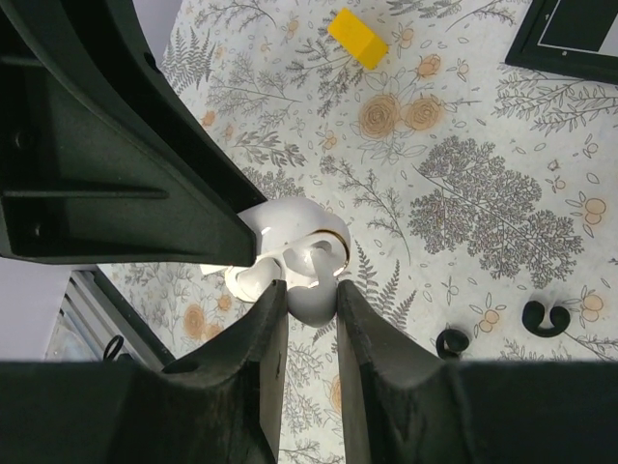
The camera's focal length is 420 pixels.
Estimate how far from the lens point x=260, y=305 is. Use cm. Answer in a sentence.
Its depth is about 11.3 cm.
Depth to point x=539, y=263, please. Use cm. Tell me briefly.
Looks like 27.2 cm.
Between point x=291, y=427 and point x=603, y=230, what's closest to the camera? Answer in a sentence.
Point x=603, y=230 is nearer the lens.
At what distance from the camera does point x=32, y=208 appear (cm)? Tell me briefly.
About 13.6 cm from the camera.
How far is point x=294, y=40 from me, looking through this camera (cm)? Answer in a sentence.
I'd say 43.4 cm.
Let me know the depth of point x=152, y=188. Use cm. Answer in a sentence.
I'd say 13.6 cm.
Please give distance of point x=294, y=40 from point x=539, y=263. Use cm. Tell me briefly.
About 32.0 cm.
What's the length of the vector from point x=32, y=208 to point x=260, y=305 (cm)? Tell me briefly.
Looks like 8.5 cm.
